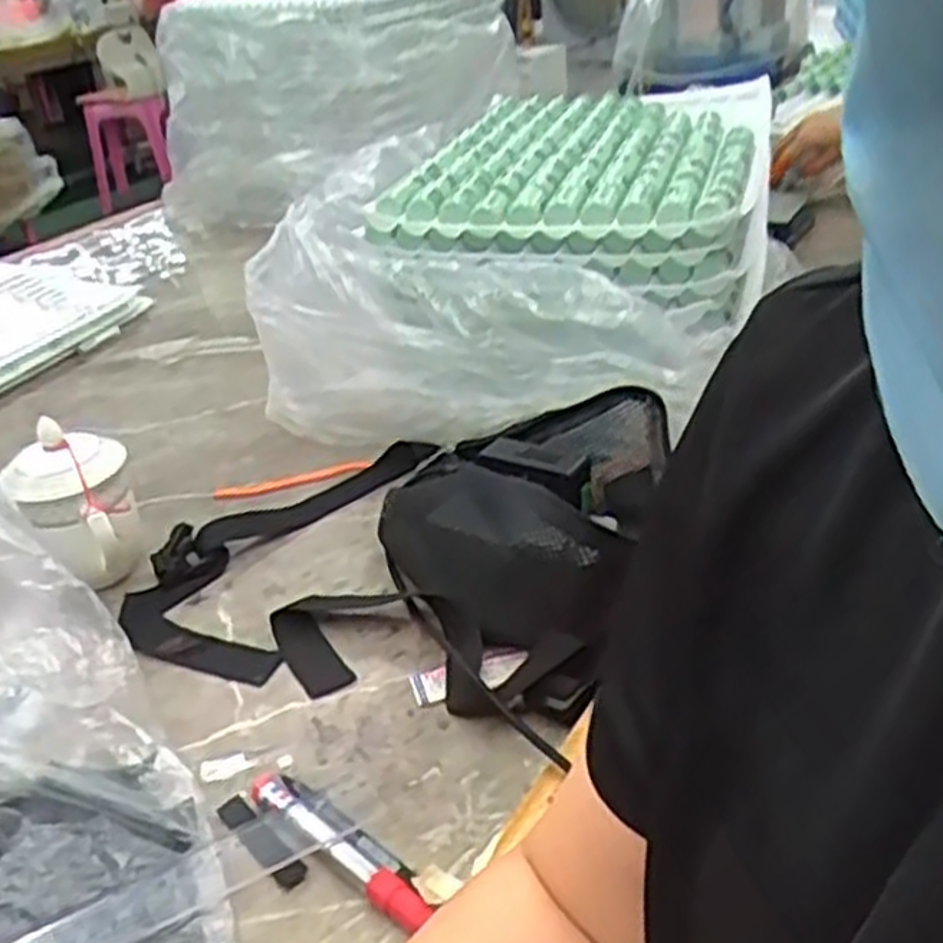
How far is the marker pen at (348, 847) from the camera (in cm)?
51.1
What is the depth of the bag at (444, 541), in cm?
70.4
